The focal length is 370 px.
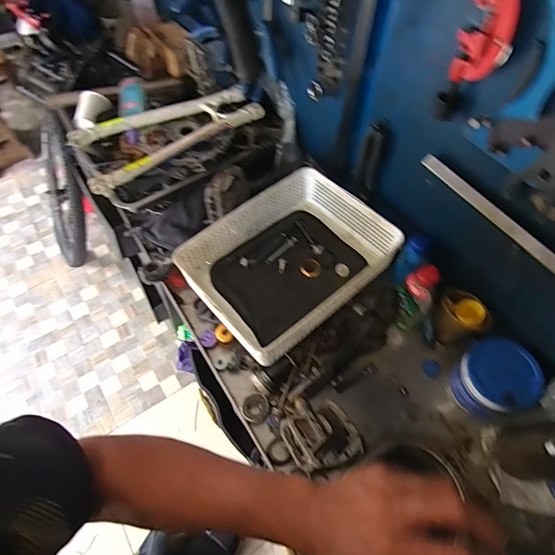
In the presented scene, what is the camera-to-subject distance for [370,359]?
661mm

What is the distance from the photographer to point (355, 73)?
60.0 centimetres

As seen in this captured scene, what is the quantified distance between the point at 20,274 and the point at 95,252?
34.7 centimetres

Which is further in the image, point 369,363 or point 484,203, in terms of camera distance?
point 369,363

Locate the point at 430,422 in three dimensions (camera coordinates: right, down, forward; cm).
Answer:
(24.7, 23.5, 59.7)

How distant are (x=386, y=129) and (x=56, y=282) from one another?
1.621 meters

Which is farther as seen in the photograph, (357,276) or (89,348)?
(89,348)

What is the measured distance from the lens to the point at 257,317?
2.142 ft

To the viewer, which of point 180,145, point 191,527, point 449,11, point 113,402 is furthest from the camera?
point 113,402

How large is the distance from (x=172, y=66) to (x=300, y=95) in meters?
0.506

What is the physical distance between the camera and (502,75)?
413 mm

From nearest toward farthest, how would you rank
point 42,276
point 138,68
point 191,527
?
point 191,527, point 138,68, point 42,276

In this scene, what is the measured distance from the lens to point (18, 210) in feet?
6.232

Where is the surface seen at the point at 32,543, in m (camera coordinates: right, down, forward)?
(-0.165, 0.180, 0.250)

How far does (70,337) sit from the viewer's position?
1.550 m

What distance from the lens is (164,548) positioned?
0.487 m

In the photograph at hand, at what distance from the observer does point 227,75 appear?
0.814m

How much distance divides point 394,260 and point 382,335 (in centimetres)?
13.9

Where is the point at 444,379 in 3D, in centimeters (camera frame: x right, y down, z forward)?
(29.2, 17.9, 64.6)

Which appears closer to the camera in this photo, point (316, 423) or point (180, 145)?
point (316, 423)

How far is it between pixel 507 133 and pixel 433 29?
0.596 ft

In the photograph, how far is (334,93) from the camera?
673 mm

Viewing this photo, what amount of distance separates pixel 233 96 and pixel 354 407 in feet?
2.218
